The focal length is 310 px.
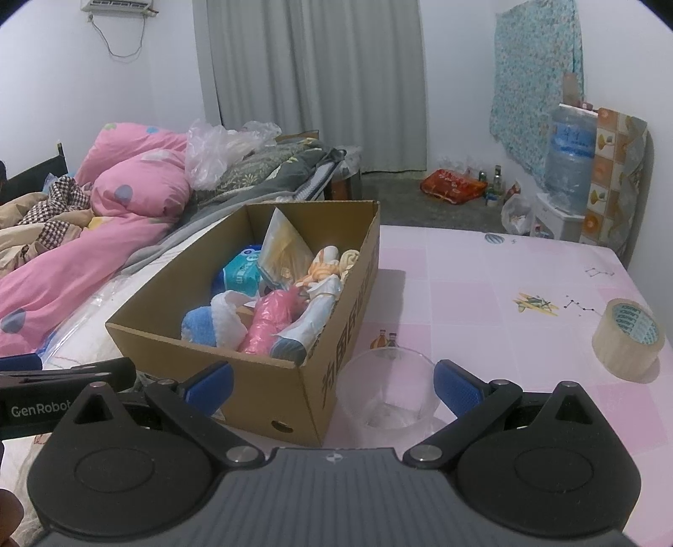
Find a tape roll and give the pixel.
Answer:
[629,341]

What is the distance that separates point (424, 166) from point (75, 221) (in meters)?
2.75

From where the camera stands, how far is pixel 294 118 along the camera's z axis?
2624 millimetres

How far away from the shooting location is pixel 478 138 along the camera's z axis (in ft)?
7.14

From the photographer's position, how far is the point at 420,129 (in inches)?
96.80

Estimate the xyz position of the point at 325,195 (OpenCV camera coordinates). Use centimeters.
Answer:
(-4.0, -42.6, 141.1)

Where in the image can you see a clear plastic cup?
[389,391]

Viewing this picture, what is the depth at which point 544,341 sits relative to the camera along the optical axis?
31.0 cm

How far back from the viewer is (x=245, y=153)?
0.78 m

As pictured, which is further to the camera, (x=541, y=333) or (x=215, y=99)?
(x=215, y=99)

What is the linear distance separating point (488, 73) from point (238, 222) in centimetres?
248.7

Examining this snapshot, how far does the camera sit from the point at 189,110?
2.40 metres

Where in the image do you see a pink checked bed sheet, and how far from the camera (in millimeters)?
[484, 274], 438 millimeters

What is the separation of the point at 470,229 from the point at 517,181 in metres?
0.67

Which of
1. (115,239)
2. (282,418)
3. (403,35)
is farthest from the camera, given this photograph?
(403,35)

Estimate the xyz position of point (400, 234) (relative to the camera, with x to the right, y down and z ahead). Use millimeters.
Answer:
(122, -100, 572)

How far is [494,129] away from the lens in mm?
2029

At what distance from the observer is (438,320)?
1.204 ft

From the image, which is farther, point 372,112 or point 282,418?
point 372,112

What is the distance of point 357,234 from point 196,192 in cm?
52.1
